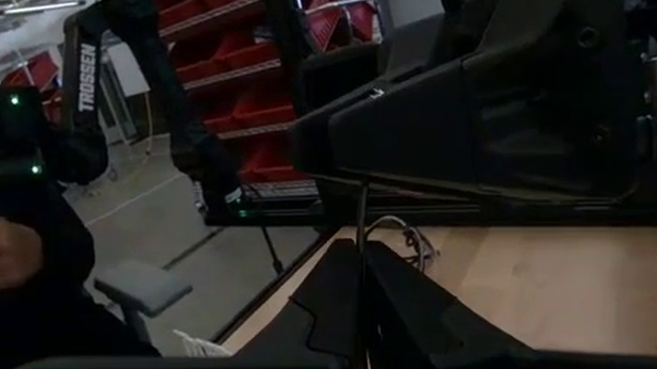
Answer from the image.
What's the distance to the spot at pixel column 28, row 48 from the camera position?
about 3.677 m
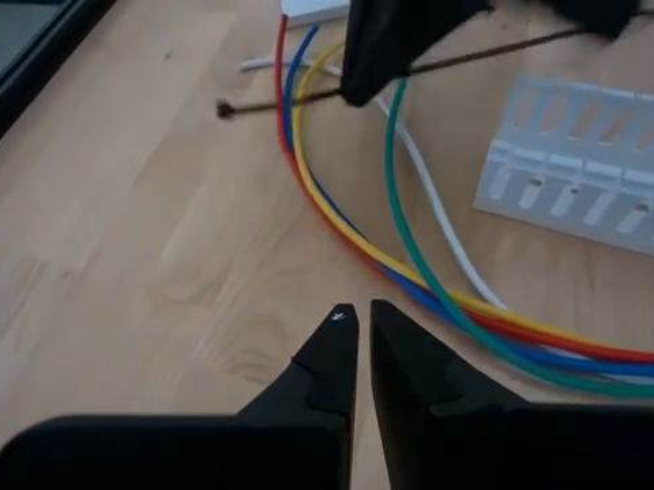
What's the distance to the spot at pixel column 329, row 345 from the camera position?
about 0.080 m
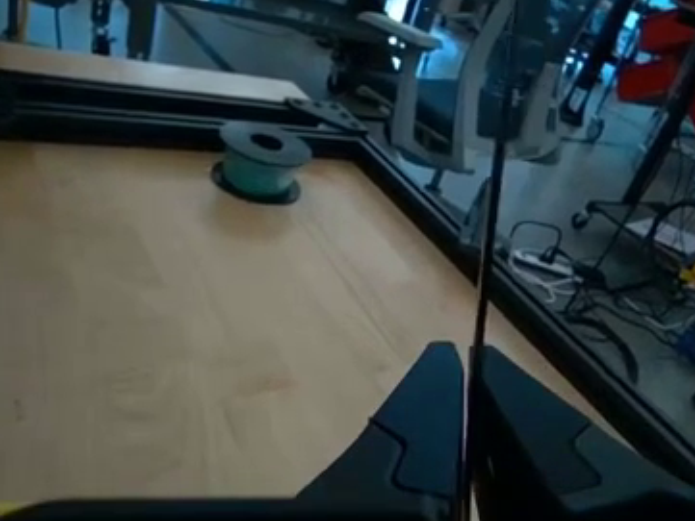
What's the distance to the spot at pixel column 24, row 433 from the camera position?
about 0.250 m
